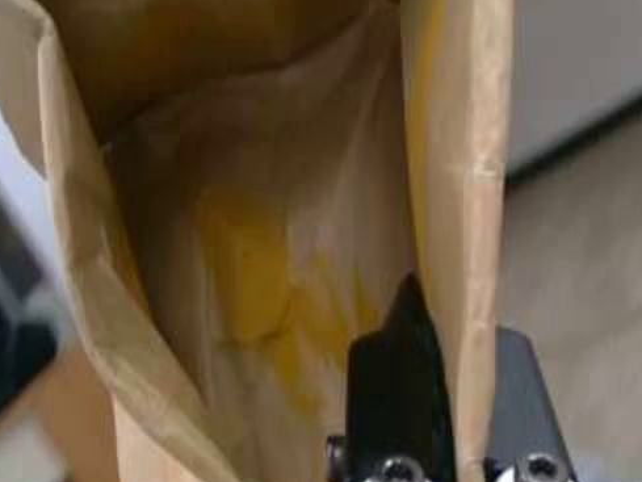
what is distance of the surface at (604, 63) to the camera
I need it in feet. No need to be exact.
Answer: 6 ft
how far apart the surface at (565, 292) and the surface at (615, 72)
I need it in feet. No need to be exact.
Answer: 2 ft
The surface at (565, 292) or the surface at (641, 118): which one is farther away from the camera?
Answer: the surface at (641, 118)
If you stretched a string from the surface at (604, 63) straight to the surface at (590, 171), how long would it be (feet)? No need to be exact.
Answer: 1 ft
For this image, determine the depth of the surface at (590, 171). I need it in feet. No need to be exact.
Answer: 5 ft
